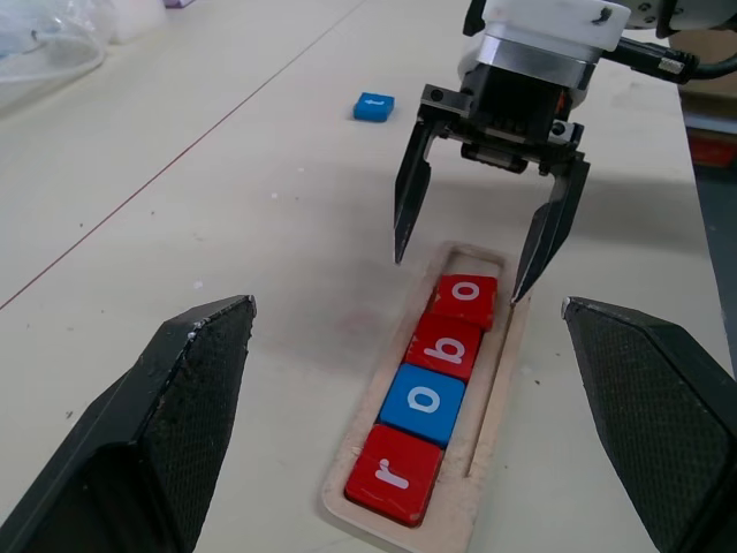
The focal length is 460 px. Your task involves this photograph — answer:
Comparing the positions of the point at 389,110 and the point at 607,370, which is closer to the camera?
the point at 607,370

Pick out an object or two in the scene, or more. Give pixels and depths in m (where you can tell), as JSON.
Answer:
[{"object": "wooden tray", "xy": [498, 398], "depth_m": 0.209}, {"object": "bench", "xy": [232, 207]}, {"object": "lone blue block", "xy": [374, 106], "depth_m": 0.386}]

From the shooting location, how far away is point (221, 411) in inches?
3.22

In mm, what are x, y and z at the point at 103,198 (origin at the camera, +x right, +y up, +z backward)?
(-190, 57, -322)

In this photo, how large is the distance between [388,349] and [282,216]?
0.415ft

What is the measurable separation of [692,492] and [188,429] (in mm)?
73

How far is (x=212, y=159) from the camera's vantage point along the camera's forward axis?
1.160ft

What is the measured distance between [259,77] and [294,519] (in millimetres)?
417

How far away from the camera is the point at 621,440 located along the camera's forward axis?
0.080m

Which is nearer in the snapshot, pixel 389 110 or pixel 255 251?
pixel 255 251

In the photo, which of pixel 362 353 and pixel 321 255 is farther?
pixel 321 255

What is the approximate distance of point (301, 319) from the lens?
0.802 feet

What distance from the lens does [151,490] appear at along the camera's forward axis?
6.0 centimetres

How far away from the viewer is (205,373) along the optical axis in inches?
2.95

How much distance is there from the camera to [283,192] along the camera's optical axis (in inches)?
12.60

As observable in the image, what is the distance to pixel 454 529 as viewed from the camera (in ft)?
0.559

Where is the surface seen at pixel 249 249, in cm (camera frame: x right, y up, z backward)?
(-7.4, 1.8, -28.2)

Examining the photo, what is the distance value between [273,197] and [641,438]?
280mm
